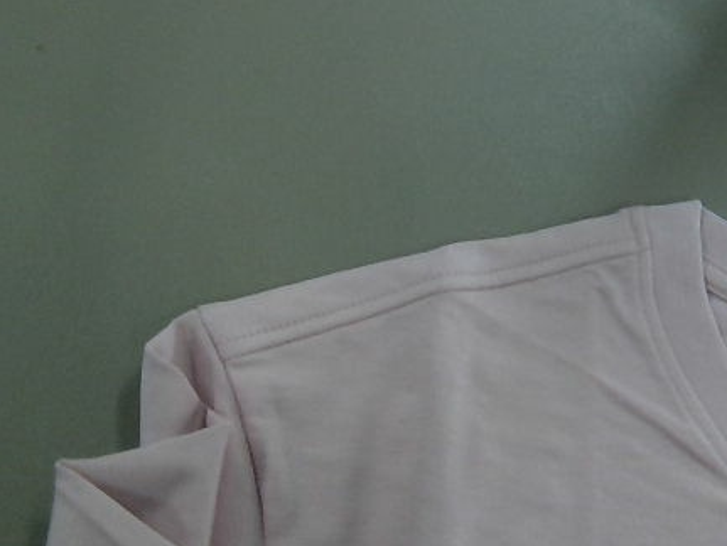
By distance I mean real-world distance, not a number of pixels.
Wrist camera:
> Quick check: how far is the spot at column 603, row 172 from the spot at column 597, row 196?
9mm
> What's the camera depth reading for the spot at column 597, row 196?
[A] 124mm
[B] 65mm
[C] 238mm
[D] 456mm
C
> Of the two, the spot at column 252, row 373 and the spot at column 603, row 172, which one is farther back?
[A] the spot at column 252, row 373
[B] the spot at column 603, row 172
B
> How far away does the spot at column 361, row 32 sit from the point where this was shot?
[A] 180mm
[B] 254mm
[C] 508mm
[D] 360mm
B
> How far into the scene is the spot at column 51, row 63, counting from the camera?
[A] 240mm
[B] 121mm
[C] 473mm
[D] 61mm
A
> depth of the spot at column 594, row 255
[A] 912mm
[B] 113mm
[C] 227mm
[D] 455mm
C
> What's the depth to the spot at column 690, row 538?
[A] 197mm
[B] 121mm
A
